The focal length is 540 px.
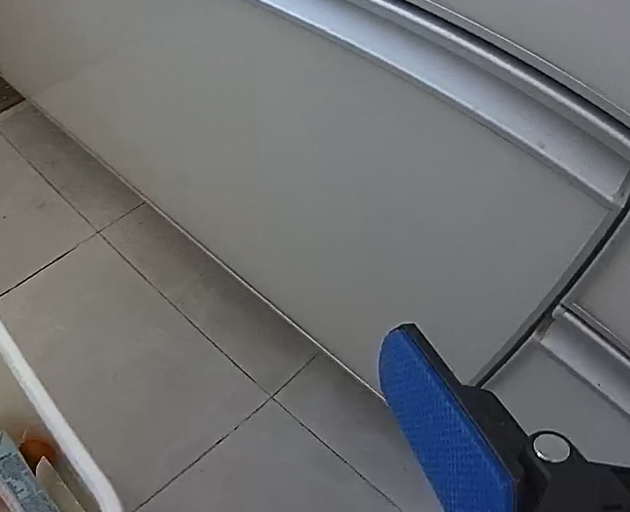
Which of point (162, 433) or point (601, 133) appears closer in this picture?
point (601, 133)

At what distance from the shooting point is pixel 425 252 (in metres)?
0.338

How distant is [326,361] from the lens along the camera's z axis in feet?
1.929

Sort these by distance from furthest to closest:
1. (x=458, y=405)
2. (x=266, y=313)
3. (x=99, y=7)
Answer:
1. (x=266, y=313)
2. (x=99, y=7)
3. (x=458, y=405)

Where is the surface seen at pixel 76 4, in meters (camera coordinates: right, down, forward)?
(-0.212, -0.232, 0.426)

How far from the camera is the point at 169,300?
59.8 cm

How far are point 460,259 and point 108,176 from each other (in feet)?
1.746

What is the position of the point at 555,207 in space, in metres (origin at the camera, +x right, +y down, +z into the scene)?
(0.125, -0.020, 0.258)

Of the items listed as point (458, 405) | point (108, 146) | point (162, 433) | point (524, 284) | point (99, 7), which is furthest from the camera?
point (108, 146)

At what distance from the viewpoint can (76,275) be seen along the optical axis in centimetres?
59.2

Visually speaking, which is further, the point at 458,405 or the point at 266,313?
the point at 266,313

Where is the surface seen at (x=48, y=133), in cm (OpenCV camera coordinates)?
(-39.2, -18.0, 72.3)

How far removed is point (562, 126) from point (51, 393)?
20.06 inches

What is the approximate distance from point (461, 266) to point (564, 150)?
0.106 meters

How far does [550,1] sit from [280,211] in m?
0.264

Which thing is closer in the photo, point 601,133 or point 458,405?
point 458,405

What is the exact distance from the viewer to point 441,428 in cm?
9.5

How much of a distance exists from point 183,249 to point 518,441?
593 mm

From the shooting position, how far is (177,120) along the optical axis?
43.6 centimetres

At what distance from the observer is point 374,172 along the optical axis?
1.077 feet

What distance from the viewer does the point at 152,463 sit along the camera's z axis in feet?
1.592

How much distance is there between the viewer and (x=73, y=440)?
0.236m

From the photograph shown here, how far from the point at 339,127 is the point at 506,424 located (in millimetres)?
261
